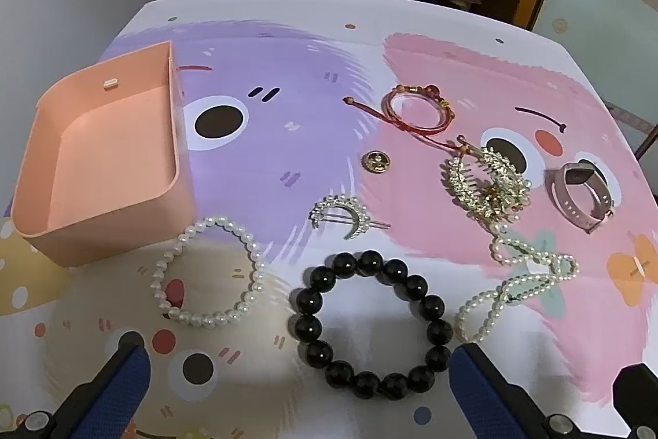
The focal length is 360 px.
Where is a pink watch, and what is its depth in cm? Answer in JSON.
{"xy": [581, 195], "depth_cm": 24.5}
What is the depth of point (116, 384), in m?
0.081
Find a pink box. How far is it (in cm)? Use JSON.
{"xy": [106, 166], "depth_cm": 25.7}
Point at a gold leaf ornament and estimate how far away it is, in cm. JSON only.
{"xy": [488, 183], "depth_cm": 24.7}
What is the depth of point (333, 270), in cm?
20.8
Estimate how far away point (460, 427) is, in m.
0.169
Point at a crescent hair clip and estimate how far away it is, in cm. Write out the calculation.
Pixel: (344, 215)
Edge pixels: (314, 205), (383, 229)
Span in pixels = √((383 − 314)² + (229 − 205)²) = 73 px
Real span ≈ 4.8 cm
Distance from the camera = focal length × real span / span in pixels = 360 × 4.8 / 73 = 23.7 cm
